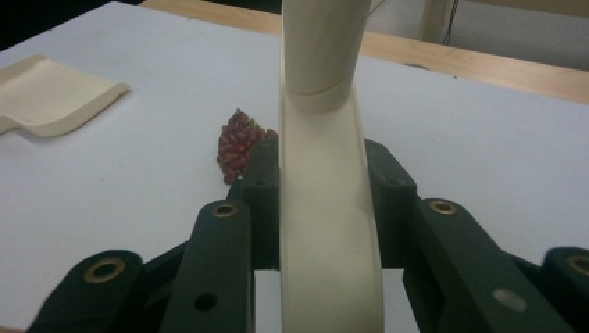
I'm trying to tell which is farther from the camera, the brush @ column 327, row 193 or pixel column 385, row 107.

pixel column 385, row 107

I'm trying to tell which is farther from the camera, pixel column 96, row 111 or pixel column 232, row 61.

pixel column 232, row 61

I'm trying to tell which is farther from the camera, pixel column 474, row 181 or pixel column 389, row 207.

pixel column 474, row 181

